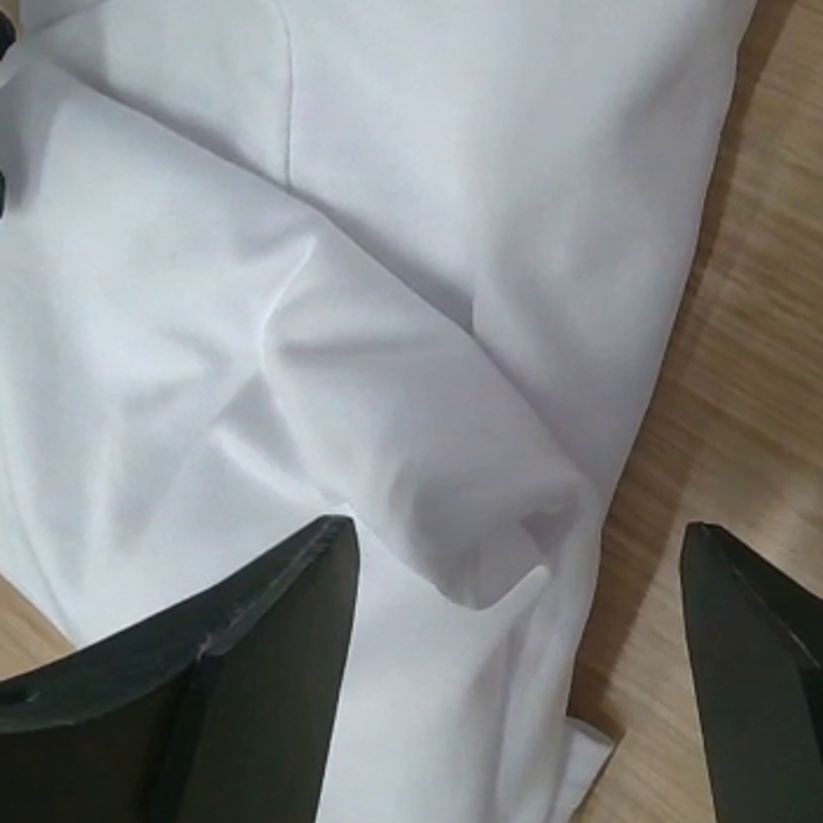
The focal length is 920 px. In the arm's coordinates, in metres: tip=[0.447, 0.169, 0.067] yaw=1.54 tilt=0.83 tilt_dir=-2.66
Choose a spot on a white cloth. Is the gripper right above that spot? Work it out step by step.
White cloth: at (342, 241)
Spot straight below the gripper: (568, 515)
Offset right in the image: about -0.060 m
Offset up in the image: about 0.050 m
Image right, in the arm's axes = (cos(yaw), sin(yaw)) = (cos(1.54), sin(1.54)) = (0.031, 1.000)
Image up, in the arm's axes = (-sin(yaw), cos(yaw)) = (-1.000, 0.031)
Move = offset right * image right + offset up * image up = -0.060 * (0.031, 1.000) + 0.050 * (-1.000, 0.031) = (-0.052, -0.058) m
New position = tip + move = (0.447, 0.169) + (-0.052, -0.058) = (0.395, 0.111) m
Distance to move = sqrt((-0.052)^2 + (-0.058)^2) = 0.078 m
Lined up (within 0.02 m)? 0.078 >= 0.02, so no
